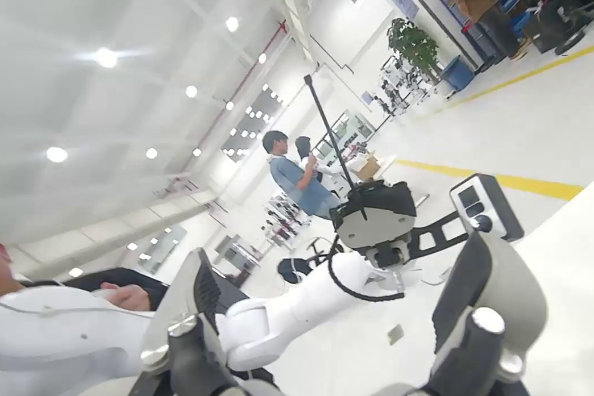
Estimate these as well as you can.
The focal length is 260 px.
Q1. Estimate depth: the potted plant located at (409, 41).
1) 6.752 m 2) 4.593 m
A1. 2

